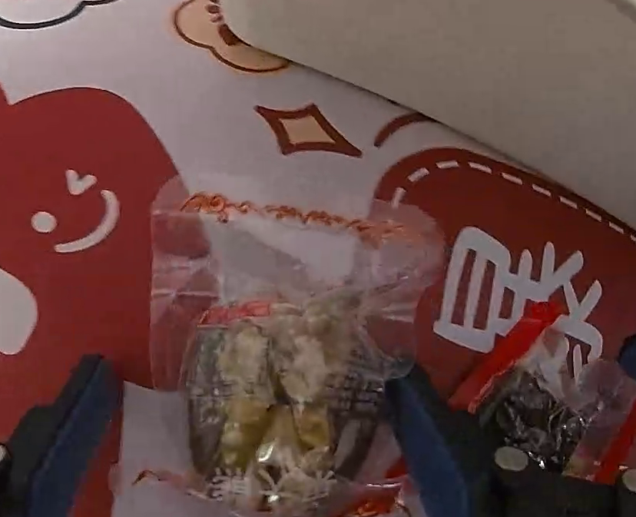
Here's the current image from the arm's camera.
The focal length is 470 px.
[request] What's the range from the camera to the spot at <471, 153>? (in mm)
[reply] 154
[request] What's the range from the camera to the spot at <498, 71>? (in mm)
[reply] 115
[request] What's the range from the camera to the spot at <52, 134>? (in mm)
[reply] 129
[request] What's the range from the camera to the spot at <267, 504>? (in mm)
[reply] 93
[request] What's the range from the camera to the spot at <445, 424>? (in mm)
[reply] 91
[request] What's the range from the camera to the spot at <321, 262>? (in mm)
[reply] 110
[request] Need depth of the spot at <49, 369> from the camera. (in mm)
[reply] 113
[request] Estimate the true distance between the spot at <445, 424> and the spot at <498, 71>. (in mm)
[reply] 90
